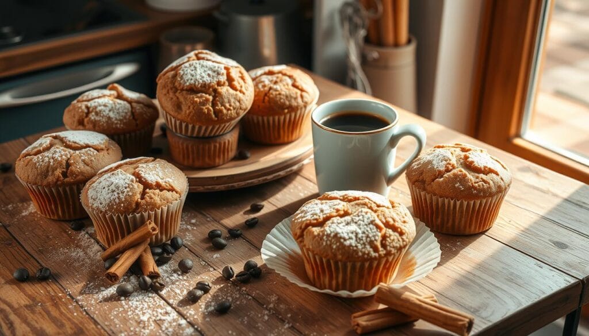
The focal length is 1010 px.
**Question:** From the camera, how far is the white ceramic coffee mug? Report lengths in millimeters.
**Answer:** The camera is 757 millimetres from the white ceramic coffee mug.

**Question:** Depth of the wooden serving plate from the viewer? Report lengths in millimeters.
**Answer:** 807 millimetres or so.

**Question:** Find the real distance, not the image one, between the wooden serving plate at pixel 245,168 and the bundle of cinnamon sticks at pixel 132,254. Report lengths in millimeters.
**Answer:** ~131 millimetres

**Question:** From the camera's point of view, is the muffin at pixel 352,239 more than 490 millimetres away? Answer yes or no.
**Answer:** Yes.

